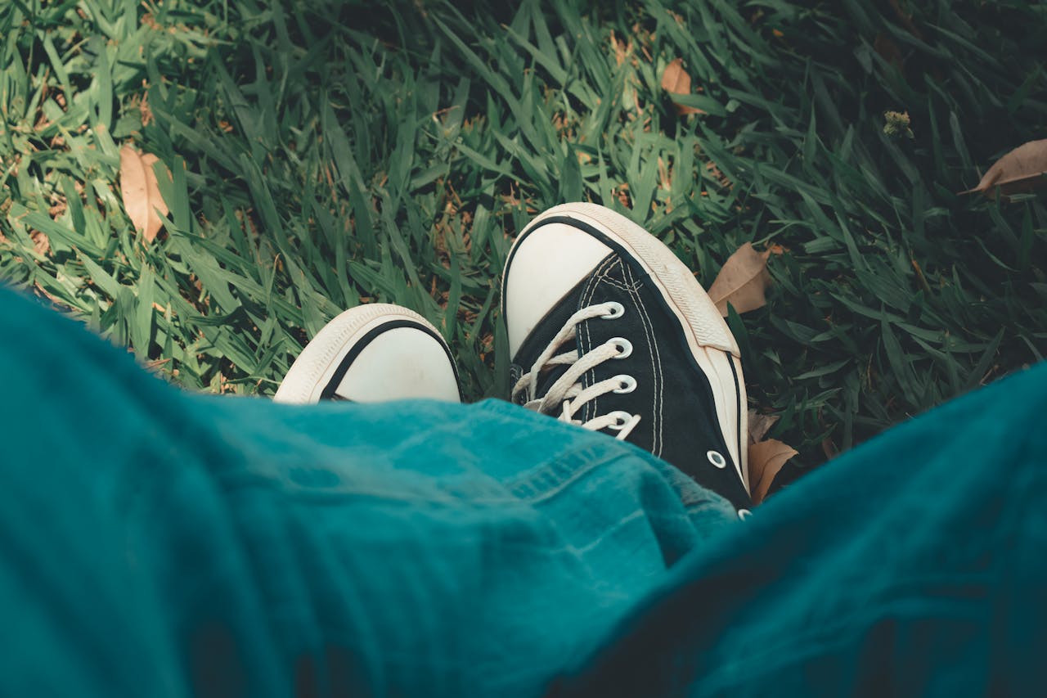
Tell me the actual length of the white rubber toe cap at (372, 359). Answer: approx. 8.0 centimetres
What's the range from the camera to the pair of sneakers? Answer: approx. 54.6 centimetres
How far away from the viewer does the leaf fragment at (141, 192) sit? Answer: approx. 54.2 centimetres
